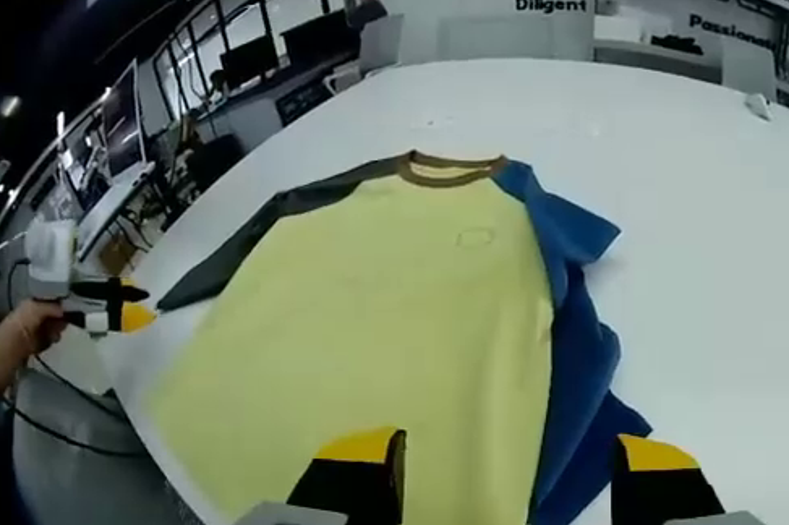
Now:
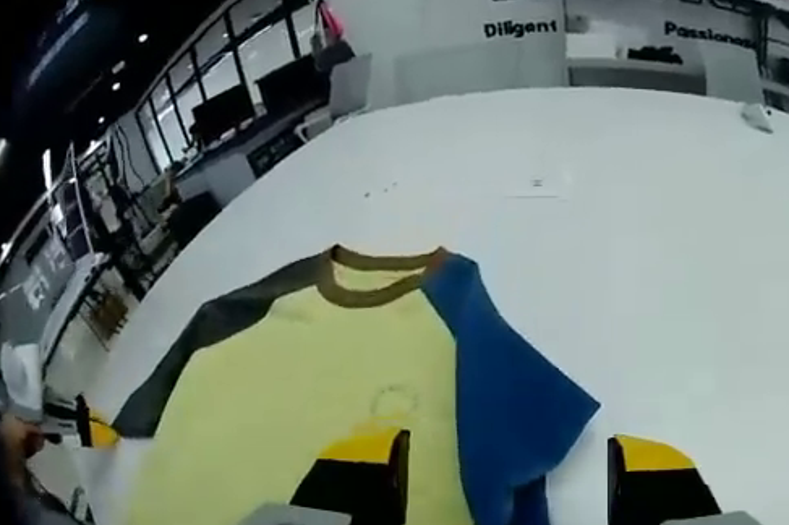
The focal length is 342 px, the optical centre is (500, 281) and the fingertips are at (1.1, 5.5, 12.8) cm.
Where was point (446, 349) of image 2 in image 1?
[516, 212]
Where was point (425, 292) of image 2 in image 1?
[493, 180]
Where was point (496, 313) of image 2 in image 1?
[552, 194]
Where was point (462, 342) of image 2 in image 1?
[530, 207]
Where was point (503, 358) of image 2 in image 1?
[566, 218]
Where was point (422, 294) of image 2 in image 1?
[491, 180]
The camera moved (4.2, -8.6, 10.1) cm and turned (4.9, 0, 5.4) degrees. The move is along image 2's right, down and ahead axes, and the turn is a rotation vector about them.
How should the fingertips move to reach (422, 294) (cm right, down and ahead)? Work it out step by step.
Match in image 1: (491, 180)
Lens distortion: small
With the camera's turn undone = (491, 180) rotated by (-4.9, 0, -5.4) degrees = (483, 212)
Shift in y = 212 − 294 = -82 px
Pixels from centre = 212 − 281 = -69 px
Depth = (focal length × move down − pixels from centre × move ahead) ÷ shift = (342 × (-8.6) − (-69) × 10.1) ÷ (-82) = (-2941.2 − (-696.9)) ÷ (-82) = -2244.3 ÷ (-82) = 27.4 cm
Right of the camera ≈ -6.4 cm
Down from the camera ≈ 1.0 cm
Offset = (right, down, depth) − fingertips = (-6.4, 1.0, 27.4) − (1.1, 5.5, 12.8) = (-7.5, -4.5, 14.6) cm
Between the fingers? no
